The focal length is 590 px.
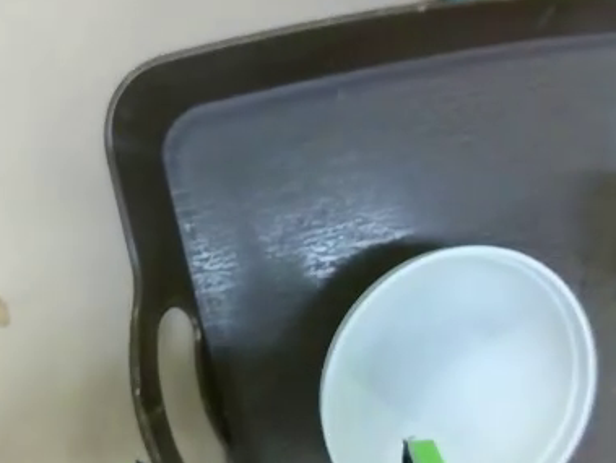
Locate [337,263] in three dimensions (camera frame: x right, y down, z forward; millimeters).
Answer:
(13, 14, 254)

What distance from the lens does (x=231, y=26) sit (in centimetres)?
25.2

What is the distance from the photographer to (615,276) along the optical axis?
0.881 feet

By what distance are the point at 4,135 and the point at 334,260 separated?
153 mm

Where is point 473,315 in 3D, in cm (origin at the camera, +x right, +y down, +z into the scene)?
(6.8, 3.3, 23.3)

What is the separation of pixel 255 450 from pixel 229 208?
0.358 feet

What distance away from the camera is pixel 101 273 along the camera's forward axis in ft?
0.784

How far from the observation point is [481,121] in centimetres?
26.2

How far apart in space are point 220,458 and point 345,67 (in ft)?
0.605

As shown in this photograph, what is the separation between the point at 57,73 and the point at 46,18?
2.7cm

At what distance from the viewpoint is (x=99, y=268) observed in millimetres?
239

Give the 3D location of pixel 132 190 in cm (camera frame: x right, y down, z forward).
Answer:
(-7.4, -1.8, 24.1)

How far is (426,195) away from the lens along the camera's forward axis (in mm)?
259

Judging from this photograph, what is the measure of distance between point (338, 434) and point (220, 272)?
0.282 feet

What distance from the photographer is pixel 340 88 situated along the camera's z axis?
25.6cm

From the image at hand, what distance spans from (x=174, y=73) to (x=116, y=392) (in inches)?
5.53

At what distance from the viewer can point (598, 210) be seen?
0.877ft

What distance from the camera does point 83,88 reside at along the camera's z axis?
0.235 m
